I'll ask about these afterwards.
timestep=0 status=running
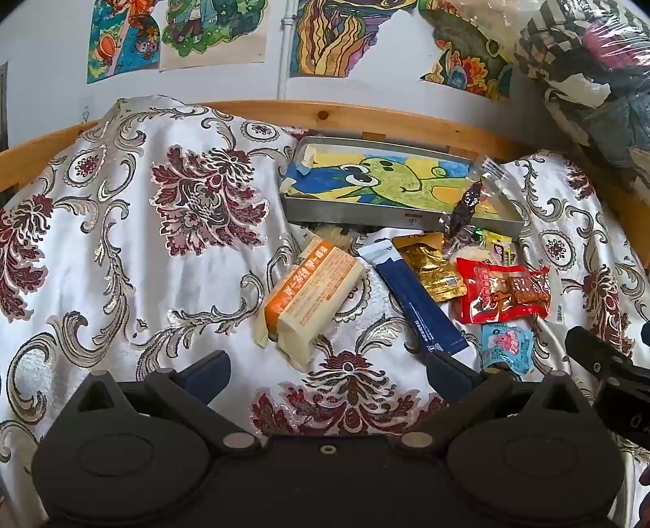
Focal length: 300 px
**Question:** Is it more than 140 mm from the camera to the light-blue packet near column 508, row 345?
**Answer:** yes

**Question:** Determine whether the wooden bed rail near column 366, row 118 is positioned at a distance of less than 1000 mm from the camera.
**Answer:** yes

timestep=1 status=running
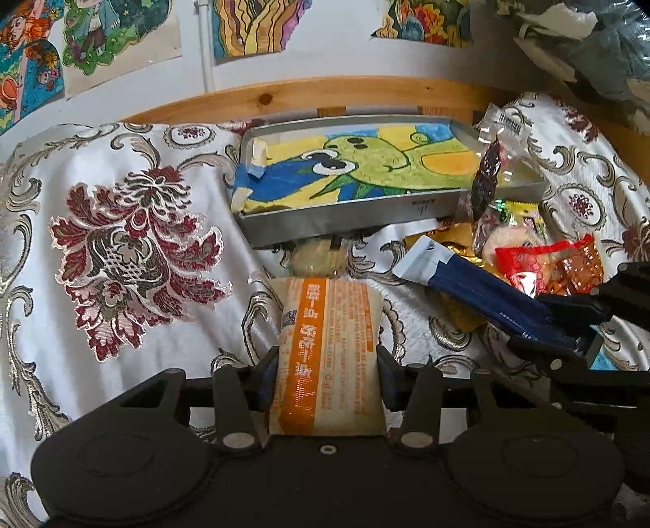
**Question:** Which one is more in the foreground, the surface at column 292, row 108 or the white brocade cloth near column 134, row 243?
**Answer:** white brocade cloth near column 134, row 243

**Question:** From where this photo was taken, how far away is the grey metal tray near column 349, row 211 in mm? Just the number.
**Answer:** 262

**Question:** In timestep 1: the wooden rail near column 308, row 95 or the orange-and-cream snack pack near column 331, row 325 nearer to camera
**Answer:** orange-and-cream snack pack

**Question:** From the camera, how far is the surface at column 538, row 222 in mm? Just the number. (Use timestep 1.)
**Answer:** 273

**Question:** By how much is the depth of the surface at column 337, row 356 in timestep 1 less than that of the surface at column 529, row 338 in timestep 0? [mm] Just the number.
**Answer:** 150

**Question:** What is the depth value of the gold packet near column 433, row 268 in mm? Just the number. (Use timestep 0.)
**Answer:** 336

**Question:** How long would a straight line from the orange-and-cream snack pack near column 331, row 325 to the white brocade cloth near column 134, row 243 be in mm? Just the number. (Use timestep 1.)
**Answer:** 173

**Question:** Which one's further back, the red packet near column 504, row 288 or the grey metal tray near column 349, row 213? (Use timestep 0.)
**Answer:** grey metal tray

